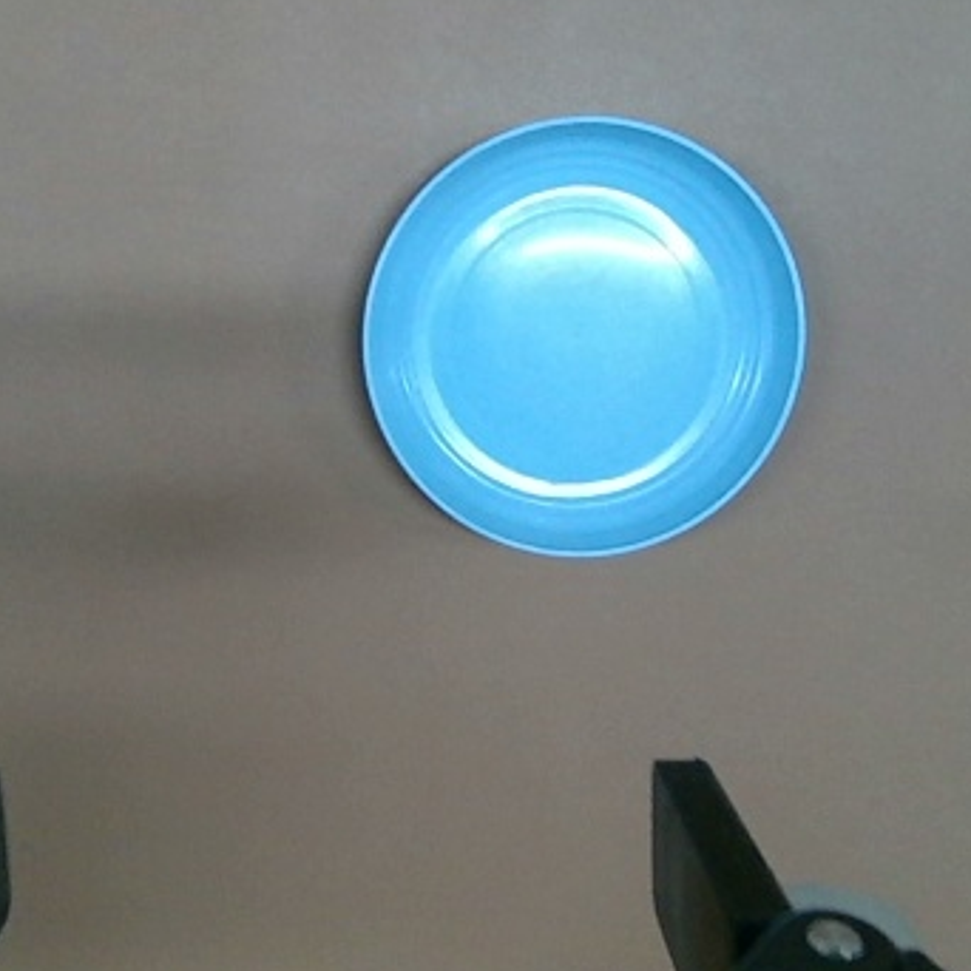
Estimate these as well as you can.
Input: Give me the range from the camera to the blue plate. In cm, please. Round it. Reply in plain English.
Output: It's roughly 51cm from the lens.
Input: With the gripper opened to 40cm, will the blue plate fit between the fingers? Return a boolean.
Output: true
